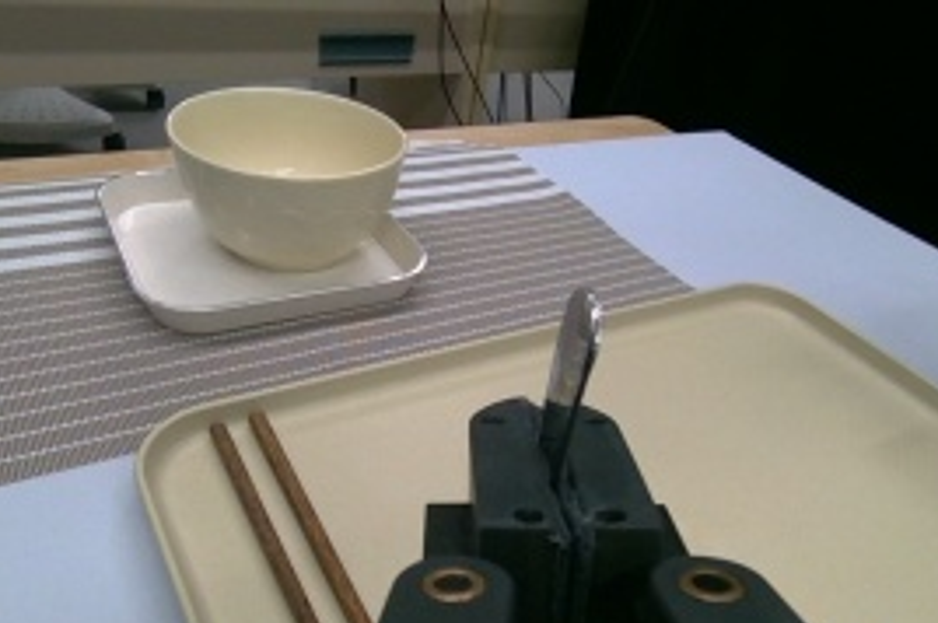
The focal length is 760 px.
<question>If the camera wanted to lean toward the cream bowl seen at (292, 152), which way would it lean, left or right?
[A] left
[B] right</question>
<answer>[A]</answer>
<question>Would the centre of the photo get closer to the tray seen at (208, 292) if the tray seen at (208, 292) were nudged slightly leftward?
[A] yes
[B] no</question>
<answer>[B]</answer>
